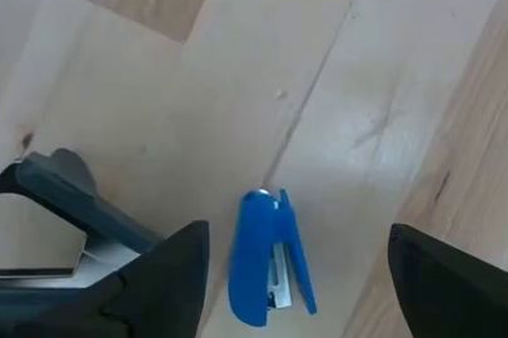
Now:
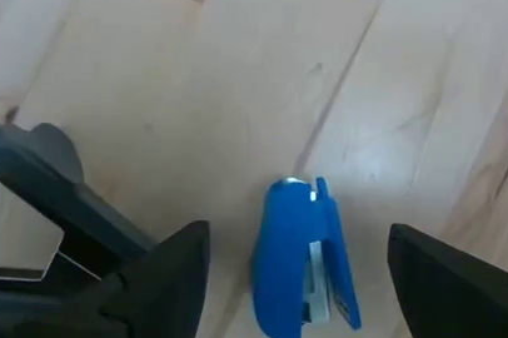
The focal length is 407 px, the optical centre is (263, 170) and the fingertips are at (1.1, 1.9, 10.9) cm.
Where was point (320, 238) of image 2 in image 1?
[282, 239]
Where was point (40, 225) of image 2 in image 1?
[68, 231]
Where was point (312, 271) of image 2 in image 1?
[275, 266]
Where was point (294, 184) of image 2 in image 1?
[262, 195]
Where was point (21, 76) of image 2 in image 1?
[36, 108]
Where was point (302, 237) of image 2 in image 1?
[267, 239]
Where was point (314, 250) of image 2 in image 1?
[277, 250]
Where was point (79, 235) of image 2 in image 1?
[99, 237]
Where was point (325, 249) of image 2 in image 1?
[286, 249]
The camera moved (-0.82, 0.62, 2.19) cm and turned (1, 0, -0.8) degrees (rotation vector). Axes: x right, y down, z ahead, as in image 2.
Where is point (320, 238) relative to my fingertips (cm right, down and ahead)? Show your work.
Match in image 1: (282, 239)
Lens distortion: small
Without the rotation = (282, 239) rotated by (-1, 0, 0.8) degrees = (281, 247)
Parallax in x = 281 - 320 = -39 px
Pixels from centre = 281 - 263 = 18 px
Depth = (focal length · move right - pixels from centre · move ahead) / parallax = (407 · (-0.82) - 18 · 2.19) / (-39) = (-333.74 - 39.42) / (-39) = -373.16 / (-39) = 9.6 cm
Right of the camera = (x - centre x) · depth / focal length = (320 - 263) · 9.6 / 407 = 1.3 cm
Down from the camera = (y - centre y) · depth / focal length = (238 - 170) · 9.6 / 407 = 1.6 cm
From the fingertips = (right, down, depth) - fingertips = (1.3, 1.6, 9.6) - (1.1, 1.9, 10.9) = (0.2, -0.3, -1.3) cm
If I closed now, would that point be between the fingertips? yes
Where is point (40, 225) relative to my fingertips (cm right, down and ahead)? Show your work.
Match in image 1: (68, 231)
Lens distortion: too large to triangulate
Depth ≈ 10.9 cm
Right of the camera = (x - centre x) · depth / focal length = (40 - 263) · 10.9 / 407 = -6.0 cm
Down from the camera = (y - centre y) · depth / focal length = (225 - 170) · 10.9 / 407 = 1.5 cm
From the fingertips = (right, down, depth) - fingertips = (-6.0, 1.5, 10.9) - (1.1, 1.9, 10.9) = (-7.1, -0.4, 0.0) cm
If I closed now, would that point be between the fingertips? no
